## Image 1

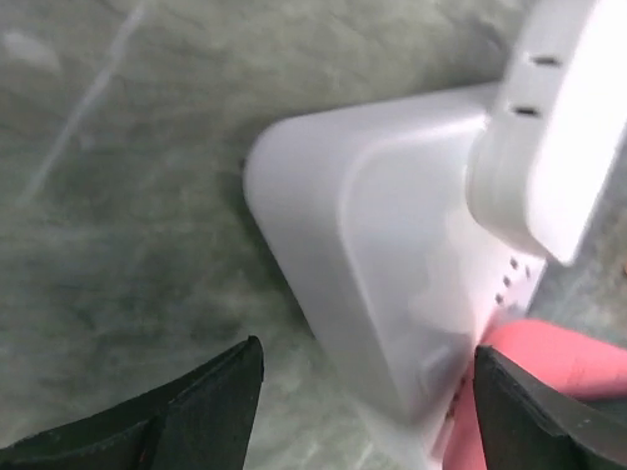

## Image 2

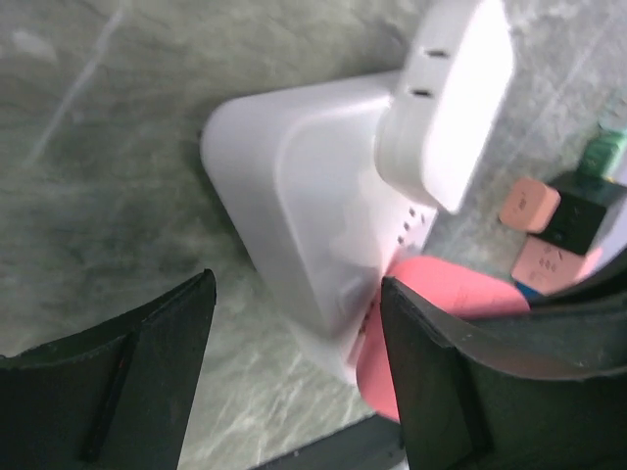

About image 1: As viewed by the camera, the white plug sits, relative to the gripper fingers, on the right.
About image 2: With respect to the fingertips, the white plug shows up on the right side of the frame.
